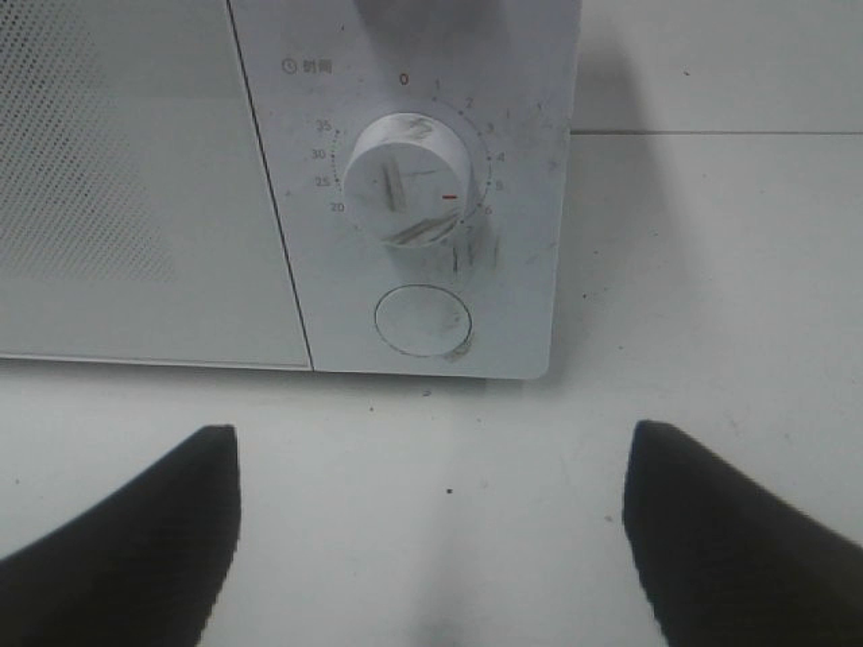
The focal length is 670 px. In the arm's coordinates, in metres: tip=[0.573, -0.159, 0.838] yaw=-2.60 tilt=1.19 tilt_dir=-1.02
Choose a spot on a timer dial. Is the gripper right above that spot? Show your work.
Timer dial: pixel (403, 178)
Spot straight below the gripper: below the image
Error right in the image ~ -0.006 m
Error up in the image ~ 0.097 m
Image right, in the arm's axes = (cos(yaw), sin(yaw)) = (cos(-2.60), sin(-2.60)) = (-0.857, -0.516)
Image up, in the arm's axes = (-sin(yaw), cos(yaw)) = (0.516, -0.857)
Move = error right * image right + error up * image up = -0.006 * (-0.857, -0.516) + 0.097 * (0.516, -0.857) = (0.055, -0.080) m
Target = tip + move = (0.573, -0.159) + (0.055, -0.080) = (0.628, -0.239) m
Distance to move = sqrt(0.055**2 + (-0.080)**2) = 0.097 m
Lined up (within 0.02 m)? 0.097 >= 0.02, so no
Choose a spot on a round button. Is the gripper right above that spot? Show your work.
Round button: pixel (422, 320)
Spot straight below the gripper: below the image
Error right in the image ~ -0.002 m
Error up in the image ~ 0.109 m
Image right, in the arm's axes = (cos(yaw), sin(yaw)) = (cos(-2.60), sin(-2.60)) = (-0.857, -0.516)
Image up, in the arm's axes = (-sin(yaw), cos(yaw)) = (0.516, -0.857)
Move = error right * image right + error up * image up = -0.002 * (-0.857, -0.516) + 0.109 * (0.516, -0.857) = (0.058, -0.092) m
Target = tip + move = (0.573, -0.159) + (0.058, -0.092) = (0.631, -0.251) m
Distance to move = sqrt(0.058**2 + (-0.092)**2) = 0.109 m
Lined up (within 0.02 m)? 0.109 >= 0.02, so no
